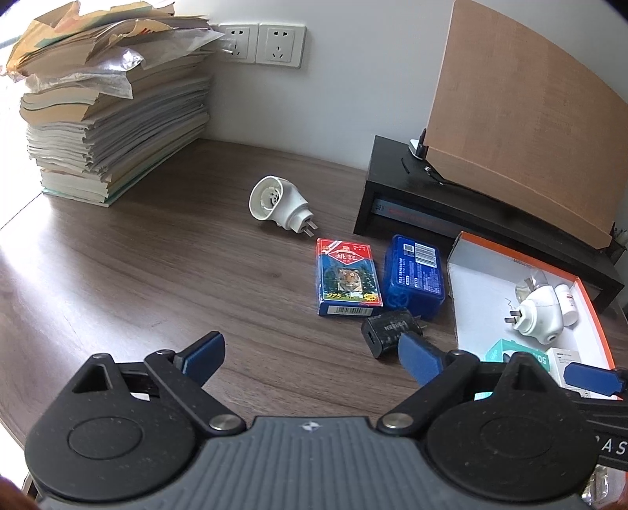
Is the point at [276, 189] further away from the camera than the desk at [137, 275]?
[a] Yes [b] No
a
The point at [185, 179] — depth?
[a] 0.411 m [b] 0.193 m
a
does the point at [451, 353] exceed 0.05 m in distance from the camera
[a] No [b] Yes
b
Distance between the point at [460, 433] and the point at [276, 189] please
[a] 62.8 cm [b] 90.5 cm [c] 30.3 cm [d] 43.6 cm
c
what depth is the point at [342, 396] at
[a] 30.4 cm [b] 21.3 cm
b
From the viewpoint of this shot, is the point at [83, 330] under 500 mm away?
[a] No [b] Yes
b
